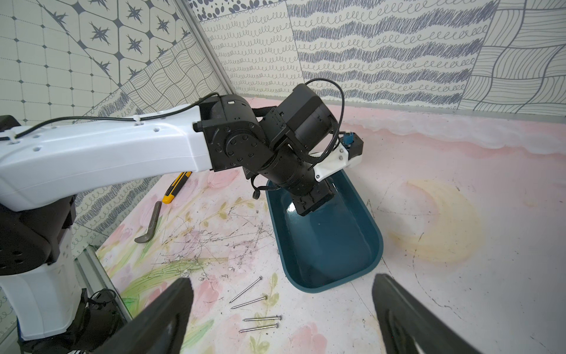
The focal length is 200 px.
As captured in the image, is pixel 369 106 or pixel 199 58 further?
pixel 199 58

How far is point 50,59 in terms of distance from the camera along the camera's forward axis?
18.57 inches

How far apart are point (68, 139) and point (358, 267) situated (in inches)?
16.29

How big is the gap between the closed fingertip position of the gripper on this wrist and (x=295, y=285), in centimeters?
23.6

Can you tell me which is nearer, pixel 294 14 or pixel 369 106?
pixel 294 14

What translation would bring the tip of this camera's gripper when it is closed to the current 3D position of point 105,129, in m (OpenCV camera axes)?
(-0.176, -0.091, 0.103)

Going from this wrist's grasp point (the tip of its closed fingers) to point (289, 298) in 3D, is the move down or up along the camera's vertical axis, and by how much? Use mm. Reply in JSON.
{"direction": "down", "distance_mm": 160}

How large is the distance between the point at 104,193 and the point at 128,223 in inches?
4.50

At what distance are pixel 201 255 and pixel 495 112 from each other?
73.7cm

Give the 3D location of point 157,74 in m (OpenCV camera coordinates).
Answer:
(-0.414, -0.311, 0.669)

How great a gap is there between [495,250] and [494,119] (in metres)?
0.28

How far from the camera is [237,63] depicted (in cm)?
75.9

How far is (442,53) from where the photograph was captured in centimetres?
41.8

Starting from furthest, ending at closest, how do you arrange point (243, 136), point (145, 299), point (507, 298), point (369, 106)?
point (369, 106) > point (145, 299) > point (507, 298) > point (243, 136)

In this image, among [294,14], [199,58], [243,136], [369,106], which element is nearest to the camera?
[243,136]

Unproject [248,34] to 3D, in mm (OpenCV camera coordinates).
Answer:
(-103, -416, 640)

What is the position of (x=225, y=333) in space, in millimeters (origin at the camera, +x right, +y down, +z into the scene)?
(-100, 272, 359)

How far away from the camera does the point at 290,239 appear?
41.1 centimetres

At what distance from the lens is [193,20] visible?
0.71 m

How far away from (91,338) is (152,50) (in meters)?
0.72

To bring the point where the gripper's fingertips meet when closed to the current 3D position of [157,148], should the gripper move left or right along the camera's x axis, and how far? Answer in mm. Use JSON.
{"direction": "left", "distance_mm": 127}

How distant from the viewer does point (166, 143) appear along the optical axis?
0.20m

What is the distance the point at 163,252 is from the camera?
0.51 m

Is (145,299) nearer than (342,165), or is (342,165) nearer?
(342,165)

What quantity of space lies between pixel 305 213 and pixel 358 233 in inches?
4.85

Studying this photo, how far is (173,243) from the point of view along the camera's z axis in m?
0.52

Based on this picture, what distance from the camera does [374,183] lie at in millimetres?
427
